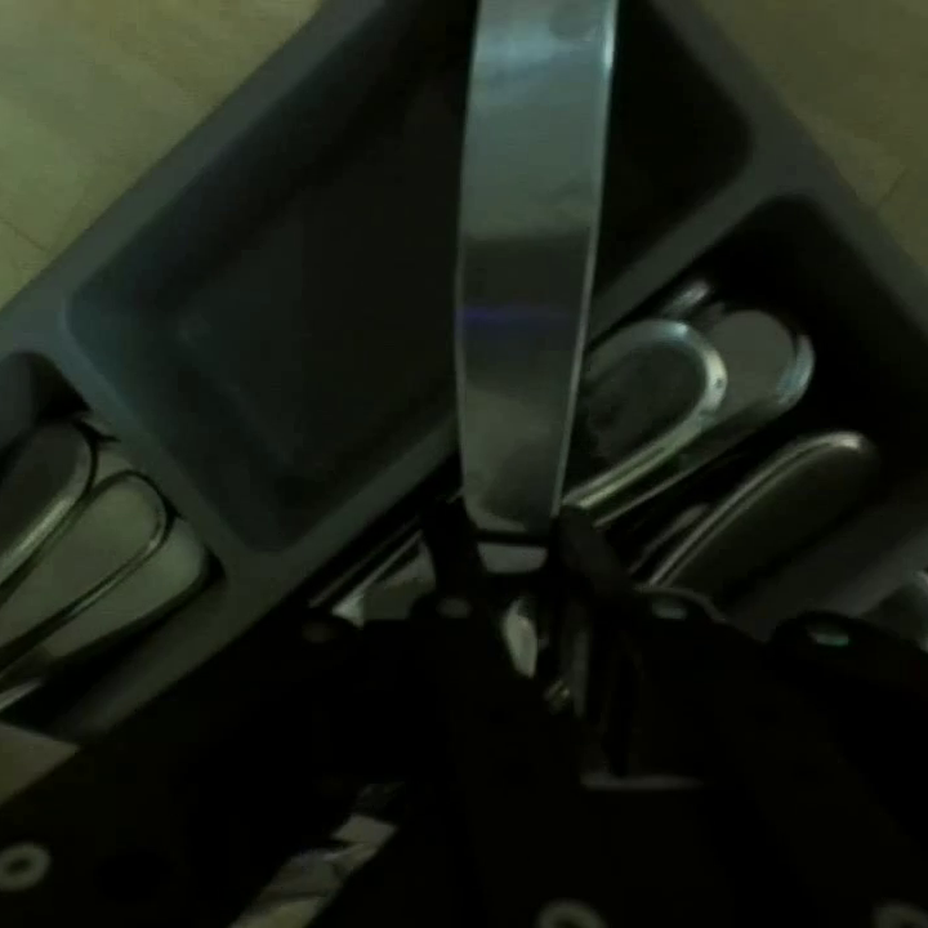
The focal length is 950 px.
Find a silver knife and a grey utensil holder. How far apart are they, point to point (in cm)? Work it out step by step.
Silver knife: at (532, 259), depth ≈ 12.9 cm
Grey utensil holder: at (251, 585), depth ≈ 17.4 cm
Difference in the image plane ≈ 6.5 cm
Depth difference = 17.4 - 12.9 = 4.5 cm
Distance = √(difference in the image plane² + depth difference²) = √(6.5² + 4.5²) = 7.9 cm
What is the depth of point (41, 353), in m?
0.17
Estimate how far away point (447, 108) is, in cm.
20.2
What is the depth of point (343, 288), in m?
0.21
